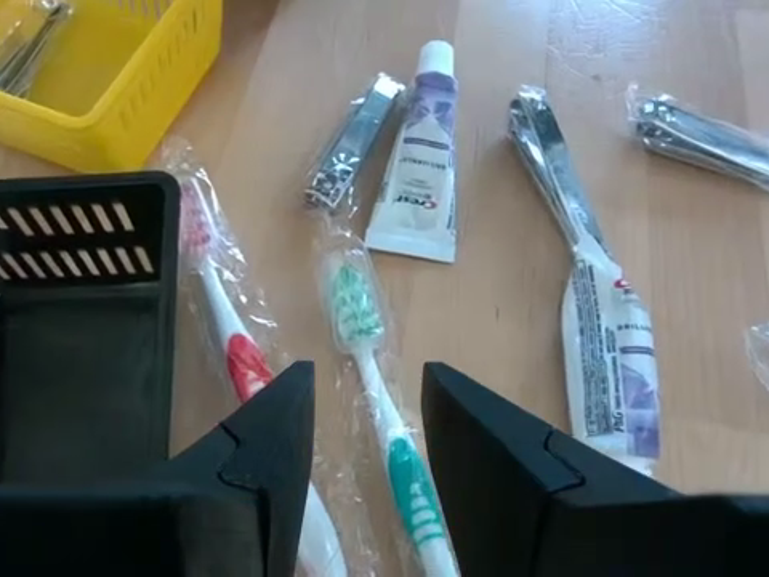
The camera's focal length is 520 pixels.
**If this shot were displayed mirrored, like a selfie preview, is the red toothbrush near (221,290) on the right or left of the green toothbrush near (358,313)?**
right

**Rotate this picture by 180°. Which side is the green toothbrush near (358,313) on relative to the red toothbrush near (221,290), right or left?**
left

